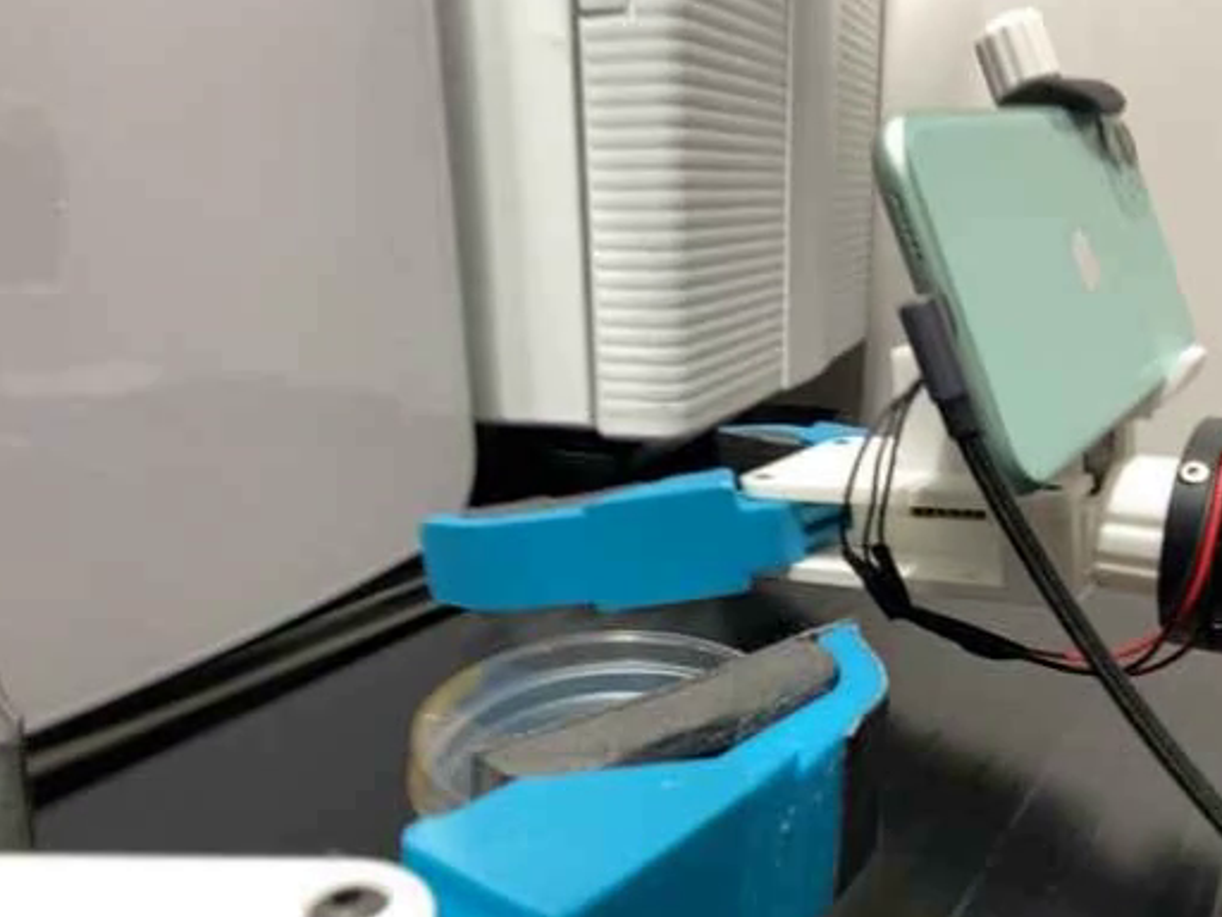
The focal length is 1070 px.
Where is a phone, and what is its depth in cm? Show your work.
Pixel: (1041, 282)
Opposite edges: (974, 112), (1116, 423)
Size in pixels = √((1116 - 974)² + (423 - 112)²) = 342 px
Real size ≈ 7.4 cm
Distance from the camera = focal length × real size / size in pixels = 1070 × 7.4 / 342 = 23.2 cm
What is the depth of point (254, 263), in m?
0.331
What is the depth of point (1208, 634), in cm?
24.8
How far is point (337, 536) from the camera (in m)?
0.373
